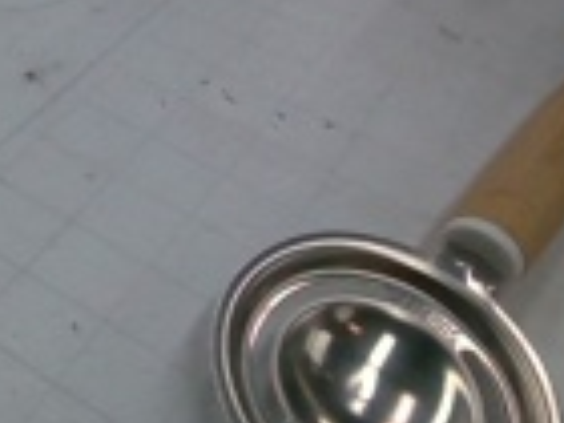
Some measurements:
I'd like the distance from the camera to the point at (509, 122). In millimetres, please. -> approximately 284 millimetres
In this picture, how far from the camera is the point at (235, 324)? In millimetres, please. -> approximately 194 millimetres
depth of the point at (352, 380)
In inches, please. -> approximately 7.7 inches
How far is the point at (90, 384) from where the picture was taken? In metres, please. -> approximately 0.186 metres
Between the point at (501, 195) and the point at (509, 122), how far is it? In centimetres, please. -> approximately 6.2 centimetres
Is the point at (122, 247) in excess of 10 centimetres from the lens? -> yep
